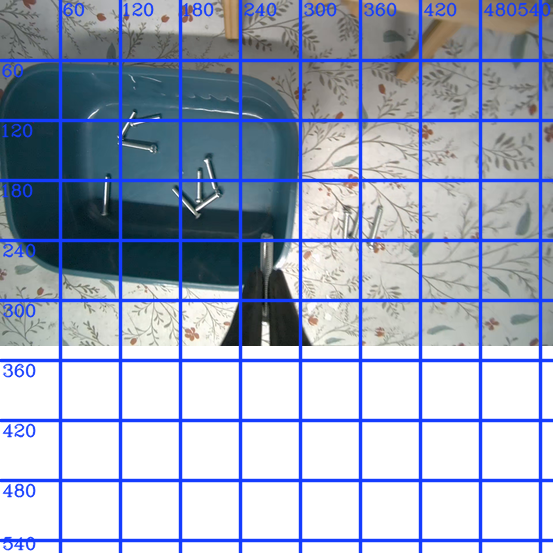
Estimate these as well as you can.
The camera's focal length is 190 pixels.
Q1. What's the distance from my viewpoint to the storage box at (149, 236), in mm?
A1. 226

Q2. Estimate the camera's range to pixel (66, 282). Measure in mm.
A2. 244

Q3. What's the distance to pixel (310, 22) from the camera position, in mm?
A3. 203

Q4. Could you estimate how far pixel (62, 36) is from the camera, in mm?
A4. 215

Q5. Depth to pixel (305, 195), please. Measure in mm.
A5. 222

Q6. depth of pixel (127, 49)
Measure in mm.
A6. 215

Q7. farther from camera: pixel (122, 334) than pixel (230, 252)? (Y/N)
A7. Y.

